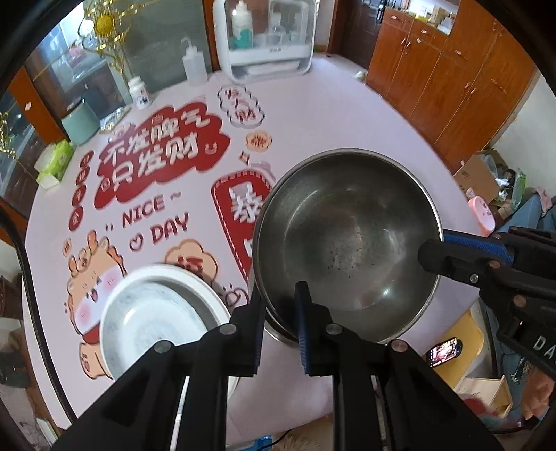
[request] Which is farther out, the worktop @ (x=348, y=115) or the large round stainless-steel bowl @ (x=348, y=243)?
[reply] the worktop
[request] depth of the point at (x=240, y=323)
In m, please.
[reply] approximately 0.085 meters
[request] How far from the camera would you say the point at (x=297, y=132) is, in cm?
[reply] approximately 40.0 centimeters
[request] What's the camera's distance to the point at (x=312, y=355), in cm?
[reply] approximately 6.8 centimeters
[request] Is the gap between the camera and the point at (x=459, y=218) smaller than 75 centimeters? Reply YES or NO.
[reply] YES
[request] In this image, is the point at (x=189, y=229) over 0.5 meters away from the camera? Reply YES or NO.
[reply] NO
